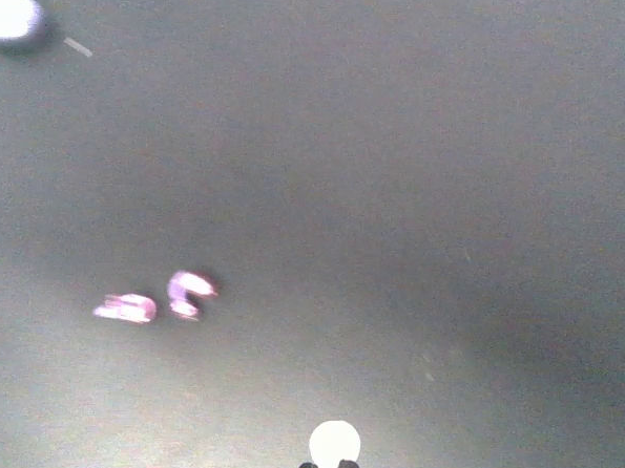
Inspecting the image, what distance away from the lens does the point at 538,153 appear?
0.285 metres

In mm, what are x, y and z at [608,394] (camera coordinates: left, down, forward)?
(-155, 84, 235)

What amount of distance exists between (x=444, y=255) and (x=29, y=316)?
0.276m

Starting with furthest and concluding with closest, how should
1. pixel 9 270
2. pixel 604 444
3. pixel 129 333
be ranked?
pixel 9 270 → pixel 129 333 → pixel 604 444

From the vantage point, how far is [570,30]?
31.1 cm

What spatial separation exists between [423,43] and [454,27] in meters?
0.025

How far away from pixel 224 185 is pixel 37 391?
0.583 ft

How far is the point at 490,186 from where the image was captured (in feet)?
0.930

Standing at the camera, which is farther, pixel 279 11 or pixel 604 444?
pixel 279 11

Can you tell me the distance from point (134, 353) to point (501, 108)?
0.286m

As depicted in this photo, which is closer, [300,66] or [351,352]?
[351,352]

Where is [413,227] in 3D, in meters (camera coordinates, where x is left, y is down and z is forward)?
(-0.063, -0.004, 0.283)

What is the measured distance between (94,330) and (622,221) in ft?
1.092

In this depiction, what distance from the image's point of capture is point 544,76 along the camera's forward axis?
0.303 metres

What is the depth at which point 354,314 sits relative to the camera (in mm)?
271

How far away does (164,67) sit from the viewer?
1.183ft

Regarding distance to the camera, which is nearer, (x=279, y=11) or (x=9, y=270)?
(x=9, y=270)

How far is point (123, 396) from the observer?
0.278m

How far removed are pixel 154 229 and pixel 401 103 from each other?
19.1 cm

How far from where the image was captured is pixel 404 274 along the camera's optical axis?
10.79 inches

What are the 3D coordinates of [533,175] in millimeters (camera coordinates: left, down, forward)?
(-138, -36, 281)

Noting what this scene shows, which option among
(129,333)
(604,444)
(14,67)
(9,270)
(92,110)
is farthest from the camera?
(14,67)

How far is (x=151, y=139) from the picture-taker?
1.113 ft
